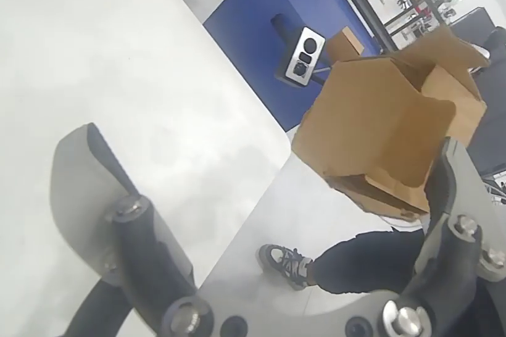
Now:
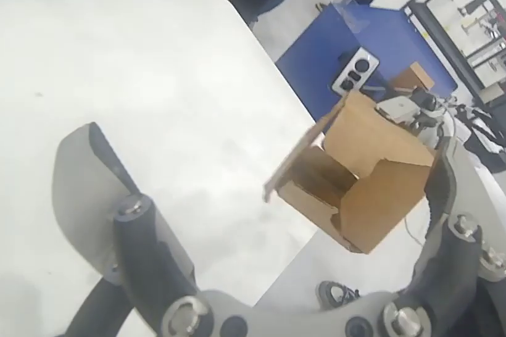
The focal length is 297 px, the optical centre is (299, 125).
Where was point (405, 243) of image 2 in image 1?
[334, 198]
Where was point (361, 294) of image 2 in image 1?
[304, 254]
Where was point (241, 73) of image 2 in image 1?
[167, 36]
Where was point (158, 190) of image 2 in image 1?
hidden
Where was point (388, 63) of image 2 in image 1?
[320, 28]
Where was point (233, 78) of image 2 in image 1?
[159, 42]
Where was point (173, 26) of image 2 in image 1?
out of view
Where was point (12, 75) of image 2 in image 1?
out of view
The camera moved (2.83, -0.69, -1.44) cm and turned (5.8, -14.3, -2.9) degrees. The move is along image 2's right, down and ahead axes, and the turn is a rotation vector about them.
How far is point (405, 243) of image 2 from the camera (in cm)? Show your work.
Match in image 1: (334, 198)
Lens distortion: small
Without the rotation = (334, 198) rotated by (-5.8, 14.3, 2.9) degrees = (411, 241)
Disparity in x = 411 - 405 = 6 px, too small to triangulate
Estimated depth ≈ 180.5 cm
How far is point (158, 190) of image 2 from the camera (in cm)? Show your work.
Match in image 1: hidden, so can't triangulate
Estimated depth ≈ 42.9 cm
